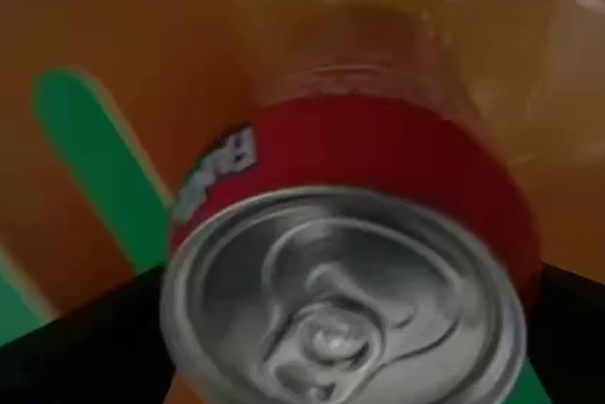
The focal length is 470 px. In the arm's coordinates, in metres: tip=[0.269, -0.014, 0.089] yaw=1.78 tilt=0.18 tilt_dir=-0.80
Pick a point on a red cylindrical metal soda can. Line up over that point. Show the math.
Red cylindrical metal soda can: at (350, 248)
Going straight down, the gripper lands at: (344, 281)
Offset right in the image ≈ 0.002 m
Offset up in the image ≈ 0.025 m
Image right, in the arm's axes = (cos(yaw), sin(yaw)) = (cos(1.78), sin(1.78)) = (-0.208, 0.978)
Image up, in the arm's axes = (-sin(yaw), cos(yaw)) = (-0.978, -0.208)
Move = offset right × image right + offset up × image up = 0.002 × (-0.208, 0.978) + 0.025 × (-0.978, -0.208) = (-0.025, -0.003) m
Goal = tip + move = (0.269, -0.014) + (-0.025, -0.003) = (0.244, -0.017) m
Length of the move = √((-0.025)² + (-0.003)²) = 0.025 m
Lined up before moving (within 0.02 m)? 0.025 ≥ 0.02, so no
